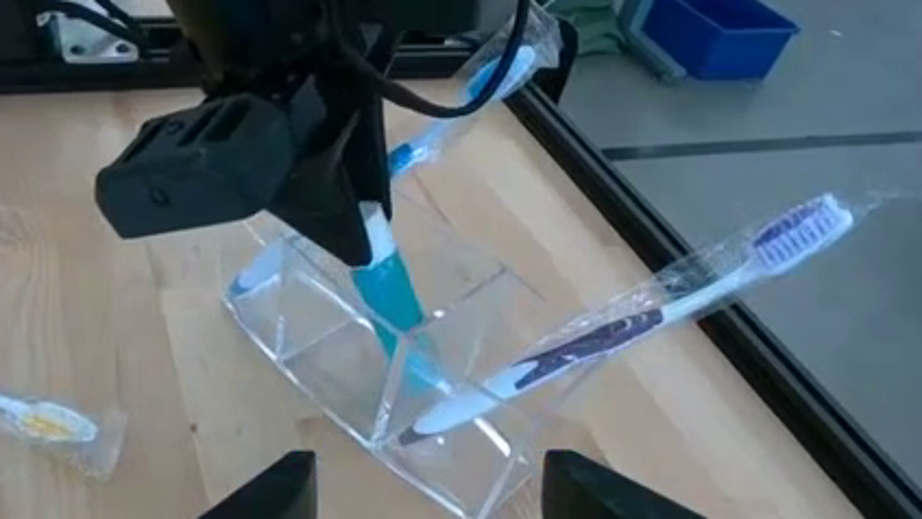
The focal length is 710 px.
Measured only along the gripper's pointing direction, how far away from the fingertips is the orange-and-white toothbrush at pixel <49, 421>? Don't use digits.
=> Eighteen centimetres
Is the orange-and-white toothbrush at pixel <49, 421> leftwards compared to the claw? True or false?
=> True
